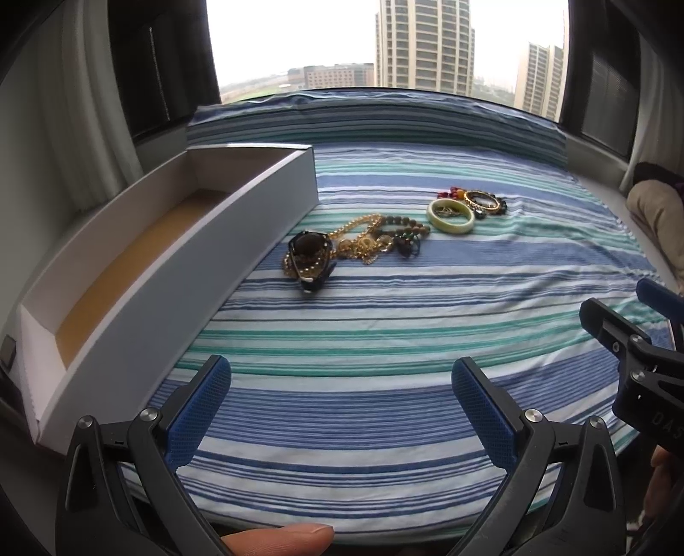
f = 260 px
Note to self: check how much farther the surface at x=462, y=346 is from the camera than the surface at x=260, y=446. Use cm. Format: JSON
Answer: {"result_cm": 5.1}
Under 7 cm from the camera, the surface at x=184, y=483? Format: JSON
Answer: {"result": false}
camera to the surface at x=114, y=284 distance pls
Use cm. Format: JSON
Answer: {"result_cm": 31.5}
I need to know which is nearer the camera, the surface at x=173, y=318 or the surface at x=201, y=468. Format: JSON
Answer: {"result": "surface at x=201, y=468"}
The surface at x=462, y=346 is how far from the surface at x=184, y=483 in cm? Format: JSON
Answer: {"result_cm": 28.3}
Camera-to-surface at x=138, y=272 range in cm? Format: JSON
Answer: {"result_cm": 32.8}
